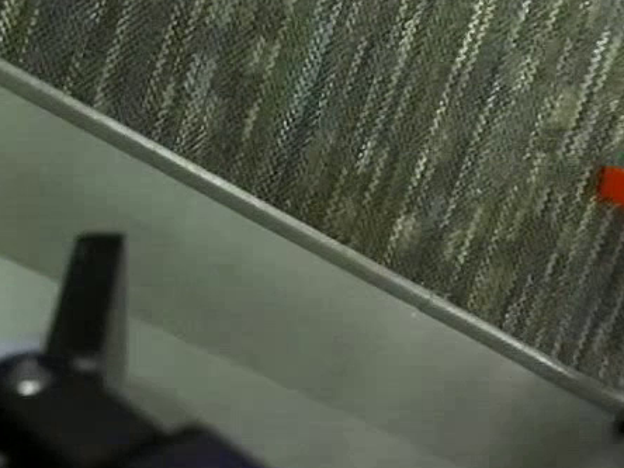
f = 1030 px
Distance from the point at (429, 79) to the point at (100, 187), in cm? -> It's about 40.7 cm.
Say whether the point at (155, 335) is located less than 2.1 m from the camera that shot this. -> Yes
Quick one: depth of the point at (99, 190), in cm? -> 114.7 cm from the camera.
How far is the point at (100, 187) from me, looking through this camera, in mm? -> 1147 mm or so.
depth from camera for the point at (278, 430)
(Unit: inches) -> Estimated at 50.8 in.
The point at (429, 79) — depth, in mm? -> It's 1227 mm away.
